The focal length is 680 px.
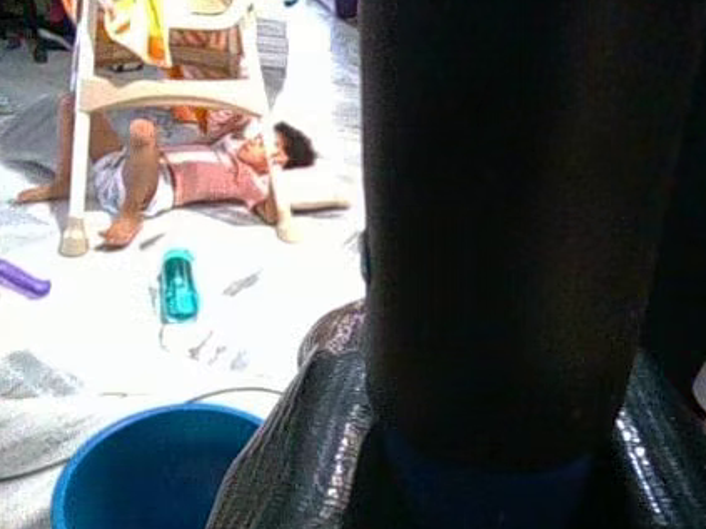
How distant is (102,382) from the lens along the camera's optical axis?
4.159 ft

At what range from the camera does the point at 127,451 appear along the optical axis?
87.0 centimetres

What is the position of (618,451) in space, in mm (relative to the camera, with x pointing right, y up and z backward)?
(24, -17, -61)

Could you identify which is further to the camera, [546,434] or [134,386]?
[134,386]

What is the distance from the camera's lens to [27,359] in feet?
4.254

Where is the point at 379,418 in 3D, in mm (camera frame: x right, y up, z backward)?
(3, -14, -64)

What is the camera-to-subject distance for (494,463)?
59 mm

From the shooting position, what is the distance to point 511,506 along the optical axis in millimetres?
61

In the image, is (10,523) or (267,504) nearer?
(267,504)

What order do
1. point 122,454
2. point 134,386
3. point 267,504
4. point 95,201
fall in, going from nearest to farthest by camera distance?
point 267,504
point 122,454
point 134,386
point 95,201

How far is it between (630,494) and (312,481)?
0.028 meters

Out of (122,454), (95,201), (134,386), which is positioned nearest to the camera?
(122,454)

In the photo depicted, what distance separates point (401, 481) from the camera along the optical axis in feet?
0.209

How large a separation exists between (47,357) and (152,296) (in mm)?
264

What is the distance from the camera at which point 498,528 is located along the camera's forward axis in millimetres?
62

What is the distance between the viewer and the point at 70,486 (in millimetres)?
796

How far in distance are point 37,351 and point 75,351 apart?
67 mm

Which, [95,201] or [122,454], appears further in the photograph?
[95,201]

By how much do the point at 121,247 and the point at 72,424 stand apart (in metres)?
0.573

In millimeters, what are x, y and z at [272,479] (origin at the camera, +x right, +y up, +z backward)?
(-7, -19, -59)

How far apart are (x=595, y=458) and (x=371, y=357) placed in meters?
0.023

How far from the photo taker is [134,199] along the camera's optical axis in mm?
1695

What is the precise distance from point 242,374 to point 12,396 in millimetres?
395
